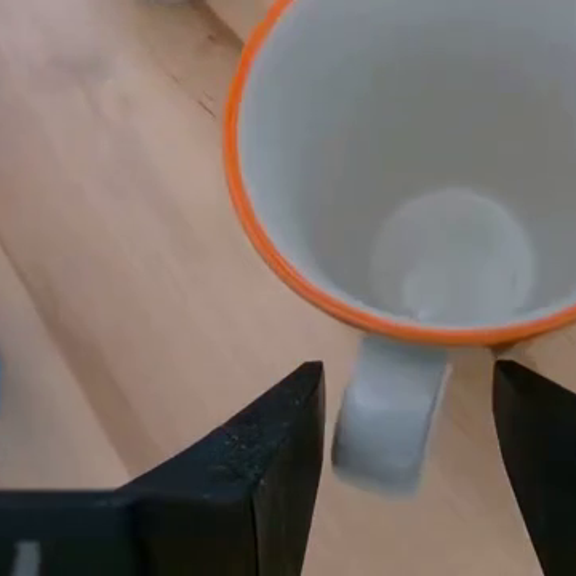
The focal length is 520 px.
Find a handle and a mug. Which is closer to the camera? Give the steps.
Handle: pixel (396, 389), depth ~ 9.2 cm
Mug: pixel (471, 138), depth ~ 12.6 cm
Comparison: 9.2 < 12.6
Closer to the camera: handle
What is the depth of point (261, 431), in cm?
7.3
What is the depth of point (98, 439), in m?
0.195
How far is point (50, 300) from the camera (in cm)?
21.3
